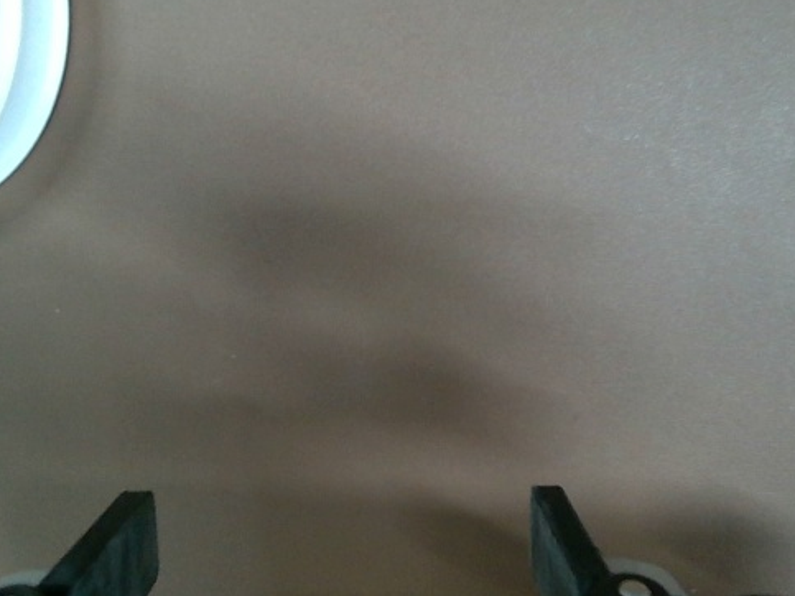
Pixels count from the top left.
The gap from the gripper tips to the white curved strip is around 18 cm.
